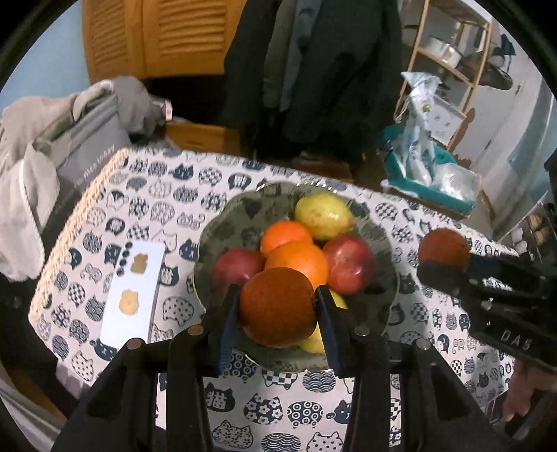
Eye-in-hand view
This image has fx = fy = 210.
The camera sees the spot at [130, 321] at a depth of 20 cm.
By my estimate, the spot at [270, 357] is 20 cm from the camera.
Of the spot at [392, 80] and the spot at [204, 108], the lower depth value goes to the spot at [392, 80].
The camera's distance to the spot at [378, 80] is greater than its distance to the spot at [372, 270] by 17 cm.
The distance from the camera to the spot at [316, 399] is 19 cm.
The segment joining the spot at [204, 108] and the spot at [392, 80] has a length of 67 cm.
